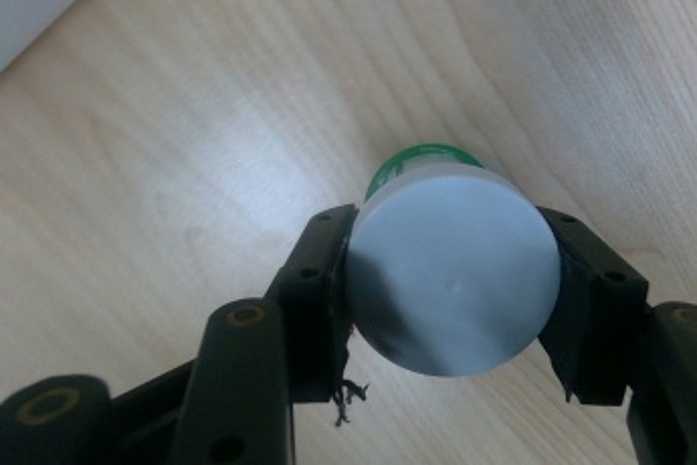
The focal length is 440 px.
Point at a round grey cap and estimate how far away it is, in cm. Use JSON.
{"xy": [451, 273], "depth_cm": 7.9}
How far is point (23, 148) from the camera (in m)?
0.143
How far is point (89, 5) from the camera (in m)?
0.132
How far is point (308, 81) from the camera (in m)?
0.140
